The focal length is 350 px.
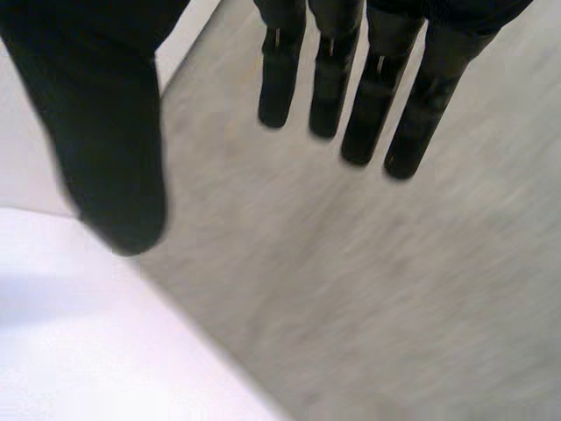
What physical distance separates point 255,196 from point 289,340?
33.3 centimetres

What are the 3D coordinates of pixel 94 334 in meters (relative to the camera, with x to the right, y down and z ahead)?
(-0.332, 0.231, 0.622)

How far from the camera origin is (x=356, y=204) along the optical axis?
2.413 ft

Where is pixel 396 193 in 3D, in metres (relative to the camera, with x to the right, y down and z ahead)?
(0.245, -0.029, 0.710)

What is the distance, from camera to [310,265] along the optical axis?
74.8 cm

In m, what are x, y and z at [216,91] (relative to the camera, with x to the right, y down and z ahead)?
(-0.161, -0.309, 0.920)

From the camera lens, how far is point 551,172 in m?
0.617

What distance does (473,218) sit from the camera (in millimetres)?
650

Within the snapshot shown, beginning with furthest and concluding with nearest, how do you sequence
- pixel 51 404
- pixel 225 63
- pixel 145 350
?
pixel 225 63
pixel 145 350
pixel 51 404

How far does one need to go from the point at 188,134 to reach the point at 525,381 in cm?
89.2

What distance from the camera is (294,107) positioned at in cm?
82.7

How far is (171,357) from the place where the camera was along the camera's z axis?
0.684 metres

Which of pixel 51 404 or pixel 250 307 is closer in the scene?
pixel 51 404

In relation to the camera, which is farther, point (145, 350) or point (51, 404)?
point (145, 350)

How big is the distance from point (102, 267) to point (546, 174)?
3.143ft

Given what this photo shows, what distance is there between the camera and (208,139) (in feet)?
2.963

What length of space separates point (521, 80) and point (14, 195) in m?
1.133

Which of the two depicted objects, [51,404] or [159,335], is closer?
[51,404]

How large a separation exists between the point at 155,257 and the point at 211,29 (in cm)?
64.8

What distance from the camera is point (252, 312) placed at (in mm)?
777

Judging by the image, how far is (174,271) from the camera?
0.869 m

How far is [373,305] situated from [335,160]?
1.047ft

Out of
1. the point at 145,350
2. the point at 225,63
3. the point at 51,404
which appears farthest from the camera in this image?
the point at 225,63
